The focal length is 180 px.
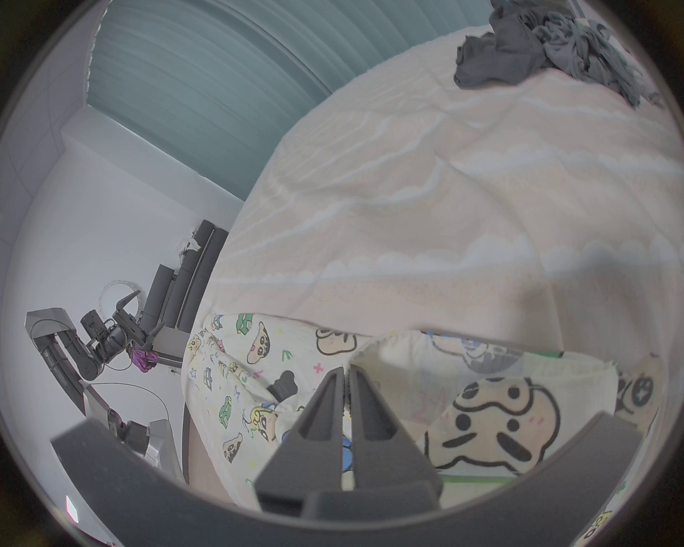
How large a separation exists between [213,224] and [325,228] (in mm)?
2222

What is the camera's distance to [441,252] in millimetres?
107

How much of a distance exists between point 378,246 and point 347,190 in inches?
4.37

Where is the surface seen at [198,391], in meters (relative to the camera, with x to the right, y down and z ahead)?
(-0.315, 0.259, 0.298)

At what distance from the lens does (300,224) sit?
25.6 cm

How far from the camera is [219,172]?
165.2cm

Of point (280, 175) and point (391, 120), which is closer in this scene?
point (391, 120)

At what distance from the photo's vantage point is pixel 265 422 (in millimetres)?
109

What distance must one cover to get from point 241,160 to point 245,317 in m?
1.97

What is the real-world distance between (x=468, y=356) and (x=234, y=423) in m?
0.25

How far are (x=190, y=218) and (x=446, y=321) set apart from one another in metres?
2.40

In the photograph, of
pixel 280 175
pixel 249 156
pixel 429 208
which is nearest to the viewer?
pixel 429 208

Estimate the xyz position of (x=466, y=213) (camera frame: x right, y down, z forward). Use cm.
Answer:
(8.1, -3.9, 10.2)

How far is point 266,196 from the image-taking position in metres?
0.49

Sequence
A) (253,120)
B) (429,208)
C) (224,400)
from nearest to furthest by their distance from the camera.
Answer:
(429,208)
(224,400)
(253,120)

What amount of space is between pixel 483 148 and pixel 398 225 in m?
0.09

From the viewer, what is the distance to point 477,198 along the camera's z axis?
0.10 m

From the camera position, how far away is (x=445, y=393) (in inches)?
2.90

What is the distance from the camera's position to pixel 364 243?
6.01 inches

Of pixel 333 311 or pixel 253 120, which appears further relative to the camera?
pixel 253 120

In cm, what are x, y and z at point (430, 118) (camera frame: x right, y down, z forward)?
(10.7, -18.6, 16.8)

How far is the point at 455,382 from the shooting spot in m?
0.07

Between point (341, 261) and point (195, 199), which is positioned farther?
point (195, 199)
